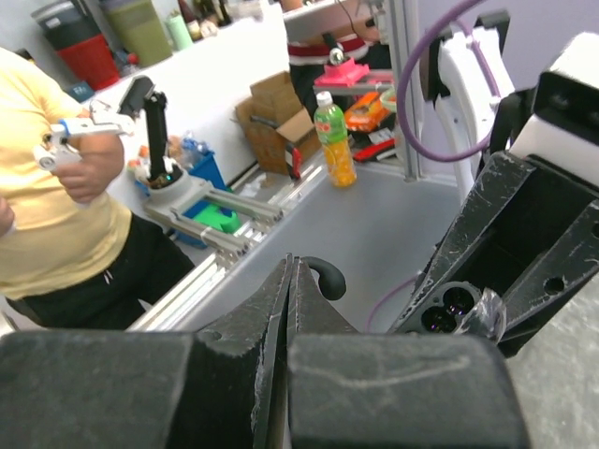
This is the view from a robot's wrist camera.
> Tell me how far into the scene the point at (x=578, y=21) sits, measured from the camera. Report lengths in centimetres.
51
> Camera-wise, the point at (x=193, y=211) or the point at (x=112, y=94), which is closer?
point at (x=193, y=211)
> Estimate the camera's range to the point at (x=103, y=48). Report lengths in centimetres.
186
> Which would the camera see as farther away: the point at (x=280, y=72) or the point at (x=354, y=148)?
point at (x=280, y=72)
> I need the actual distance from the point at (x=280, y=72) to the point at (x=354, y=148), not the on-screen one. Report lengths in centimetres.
175
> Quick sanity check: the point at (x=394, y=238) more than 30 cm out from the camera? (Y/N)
Y
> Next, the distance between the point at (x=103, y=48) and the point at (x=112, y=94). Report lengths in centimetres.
24
